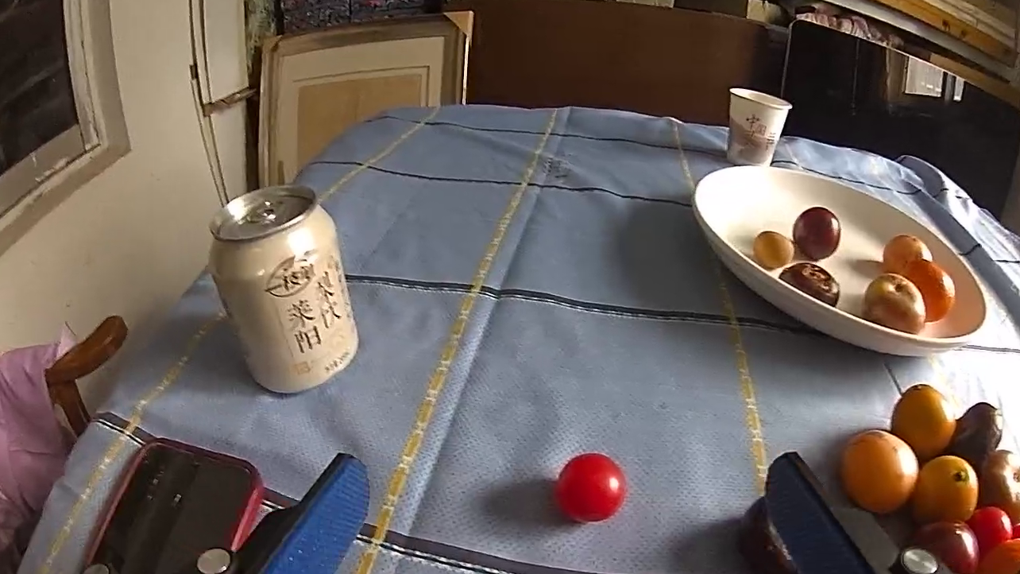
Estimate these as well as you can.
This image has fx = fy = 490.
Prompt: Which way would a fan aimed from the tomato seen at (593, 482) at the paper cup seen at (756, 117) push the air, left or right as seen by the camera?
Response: right

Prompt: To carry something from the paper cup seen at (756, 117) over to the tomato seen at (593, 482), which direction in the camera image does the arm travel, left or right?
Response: left

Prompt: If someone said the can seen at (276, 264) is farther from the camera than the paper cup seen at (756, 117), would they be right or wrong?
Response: wrong

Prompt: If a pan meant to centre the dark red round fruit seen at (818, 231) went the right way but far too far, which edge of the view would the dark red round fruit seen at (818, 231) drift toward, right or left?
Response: left

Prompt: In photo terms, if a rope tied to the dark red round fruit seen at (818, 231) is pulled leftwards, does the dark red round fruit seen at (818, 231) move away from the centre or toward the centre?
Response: toward the centre

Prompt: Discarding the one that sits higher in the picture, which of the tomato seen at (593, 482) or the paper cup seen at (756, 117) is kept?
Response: the tomato

